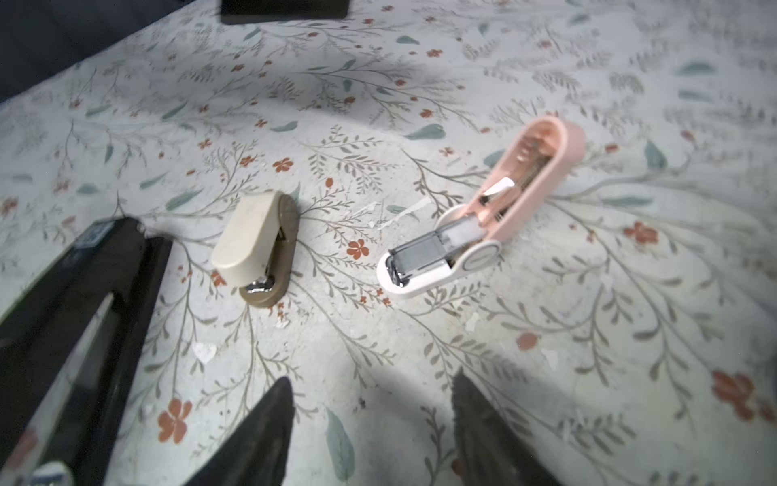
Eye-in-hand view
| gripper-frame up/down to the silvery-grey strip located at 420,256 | up: 1.3 centimeters |
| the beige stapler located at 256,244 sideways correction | left: 5.8 centimeters |
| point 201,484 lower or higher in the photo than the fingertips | lower |
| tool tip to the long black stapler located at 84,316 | 15.0 centimeters |
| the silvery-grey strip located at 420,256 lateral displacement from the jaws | right: 2.6 centimeters |
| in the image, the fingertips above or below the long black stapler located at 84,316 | below |
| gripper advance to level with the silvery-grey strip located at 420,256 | 6.3 centimeters |
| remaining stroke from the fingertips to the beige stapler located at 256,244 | 6.1 centimeters |
